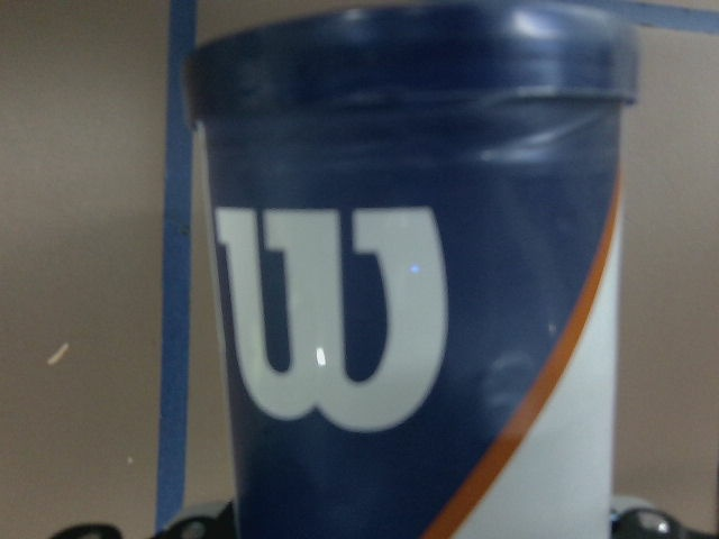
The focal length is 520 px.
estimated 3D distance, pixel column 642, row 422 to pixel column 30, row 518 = 247 millimeters
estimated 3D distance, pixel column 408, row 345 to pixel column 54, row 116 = 168 millimeters
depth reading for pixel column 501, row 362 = 100 millimeters
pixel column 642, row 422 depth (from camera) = 226 millimeters
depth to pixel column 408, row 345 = 96 millimeters
